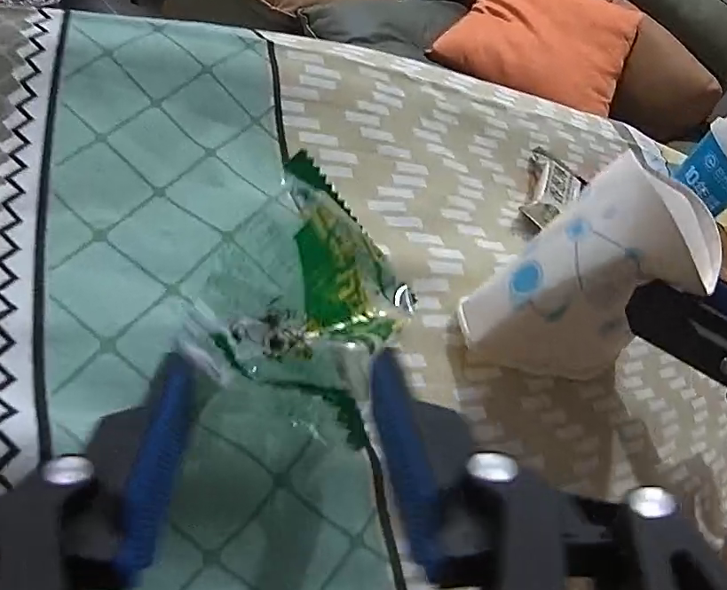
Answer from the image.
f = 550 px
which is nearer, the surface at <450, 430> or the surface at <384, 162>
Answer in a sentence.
Between the surface at <384, 162> and the surface at <450, 430>, the nearer to the camera turns out to be the surface at <450, 430>.
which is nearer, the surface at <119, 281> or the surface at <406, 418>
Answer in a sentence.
Between the surface at <406, 418> and the surface at <119, 281>, the nearer to the camera turns out to be the surface at <406, 418>.
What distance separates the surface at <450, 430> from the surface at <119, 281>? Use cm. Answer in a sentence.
A string stretched from the surface at <450, 430> to the surface at <119, 281> would measure 8.4 cm.
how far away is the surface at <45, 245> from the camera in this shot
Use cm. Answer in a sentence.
The camera sees the surface at <45, 245> at a depth of 11.7 cm.
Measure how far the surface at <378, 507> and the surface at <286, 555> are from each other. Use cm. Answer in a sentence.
From the surface at <378, 507> to the surface at <286, 555> it is 2.7 cm.
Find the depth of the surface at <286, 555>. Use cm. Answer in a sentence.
Measured from the camera, the surface at <286, 555> is 11.2 cm away.
